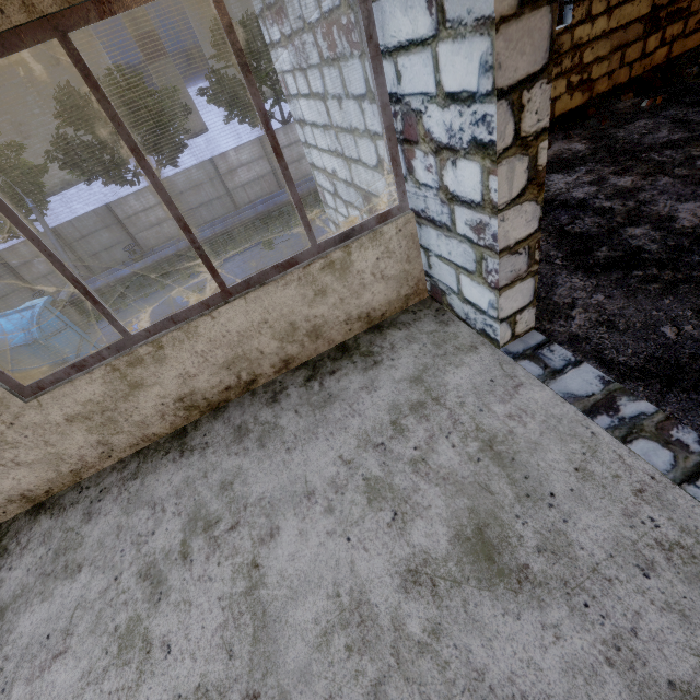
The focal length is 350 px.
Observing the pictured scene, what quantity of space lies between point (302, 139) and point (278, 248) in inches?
513

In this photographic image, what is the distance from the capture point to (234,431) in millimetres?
2697

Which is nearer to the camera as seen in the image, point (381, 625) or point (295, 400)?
point (381, 625)

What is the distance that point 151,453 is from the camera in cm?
279

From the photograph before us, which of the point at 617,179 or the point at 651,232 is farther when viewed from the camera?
the point at 617,179

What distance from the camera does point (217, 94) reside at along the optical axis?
1867 cm

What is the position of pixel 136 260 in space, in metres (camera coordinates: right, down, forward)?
(-11.04, -4.60, 18.08)

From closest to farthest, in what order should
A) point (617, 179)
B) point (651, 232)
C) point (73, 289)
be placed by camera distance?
point (651, 232)
point (617, 179)
point (73, 289)

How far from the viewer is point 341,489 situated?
2102 millimetres

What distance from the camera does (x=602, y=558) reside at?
4.99 feet

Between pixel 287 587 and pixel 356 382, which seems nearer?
pixel 287 587

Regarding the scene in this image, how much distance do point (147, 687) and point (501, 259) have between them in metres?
2.85

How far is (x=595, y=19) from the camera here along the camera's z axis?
4824 millimetres

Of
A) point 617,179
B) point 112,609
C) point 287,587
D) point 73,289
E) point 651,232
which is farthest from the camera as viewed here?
point 73,289

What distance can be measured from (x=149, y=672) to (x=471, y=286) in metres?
2.82

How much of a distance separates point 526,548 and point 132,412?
2717 mm

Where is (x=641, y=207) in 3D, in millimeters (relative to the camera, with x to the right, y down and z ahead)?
(2648, -1297, 3180)

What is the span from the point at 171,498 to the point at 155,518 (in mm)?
146

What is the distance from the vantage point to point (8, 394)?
2244mm

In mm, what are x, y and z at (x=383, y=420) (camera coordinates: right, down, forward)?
(226, 477, 2367)

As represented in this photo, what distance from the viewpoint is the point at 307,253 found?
2551 millimetres

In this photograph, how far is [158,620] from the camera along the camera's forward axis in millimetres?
1877

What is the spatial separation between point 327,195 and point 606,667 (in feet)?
15.6
